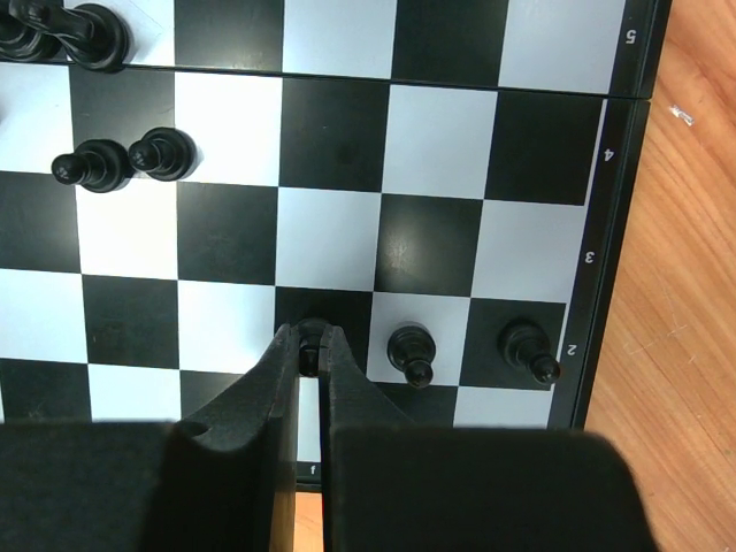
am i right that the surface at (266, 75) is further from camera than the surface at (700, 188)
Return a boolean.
False
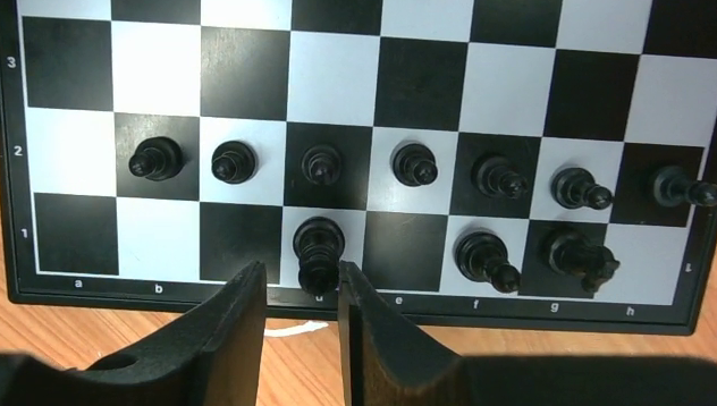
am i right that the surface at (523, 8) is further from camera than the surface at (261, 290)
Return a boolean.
True
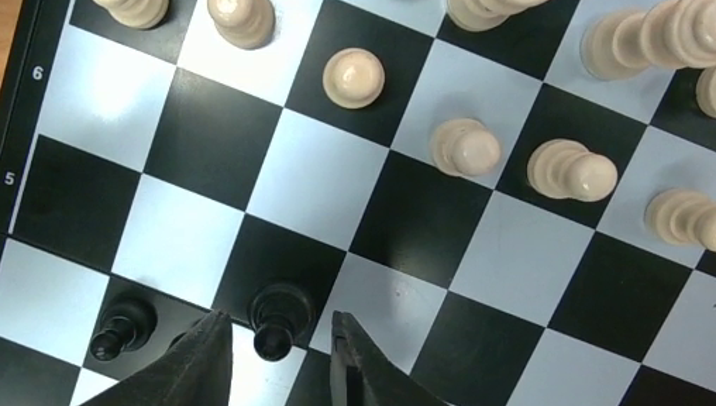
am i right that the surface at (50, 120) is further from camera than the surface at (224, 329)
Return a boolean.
True
